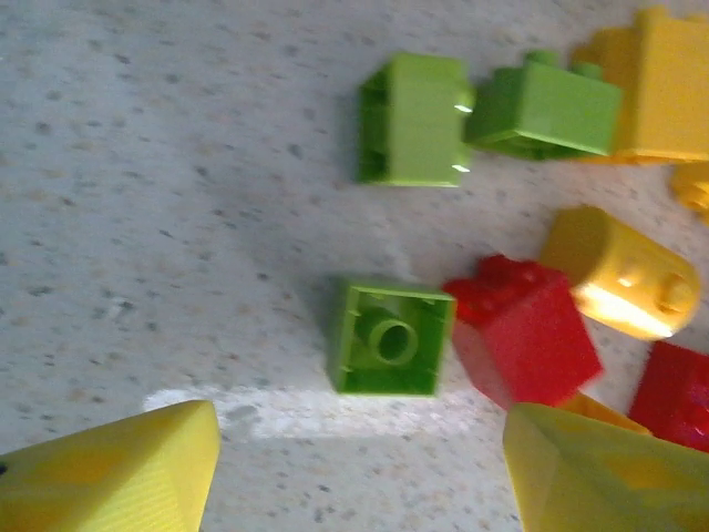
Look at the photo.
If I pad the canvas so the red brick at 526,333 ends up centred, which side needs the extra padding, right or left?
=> Right.
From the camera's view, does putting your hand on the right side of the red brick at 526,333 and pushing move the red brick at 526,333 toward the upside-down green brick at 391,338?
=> Yes.
